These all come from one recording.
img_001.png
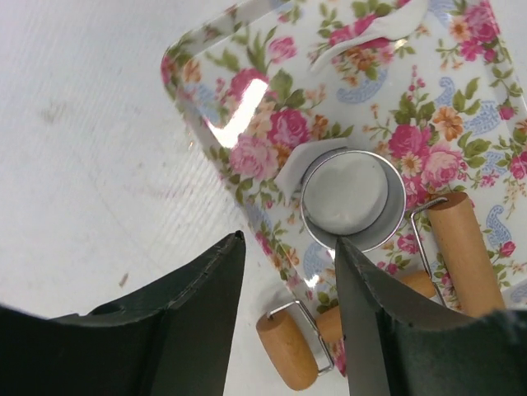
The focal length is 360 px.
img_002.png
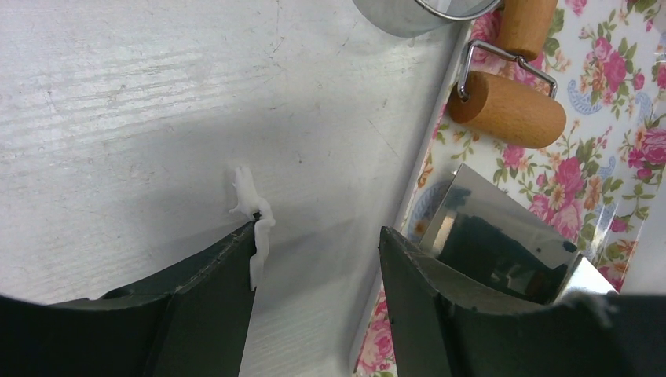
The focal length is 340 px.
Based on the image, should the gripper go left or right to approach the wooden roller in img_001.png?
right
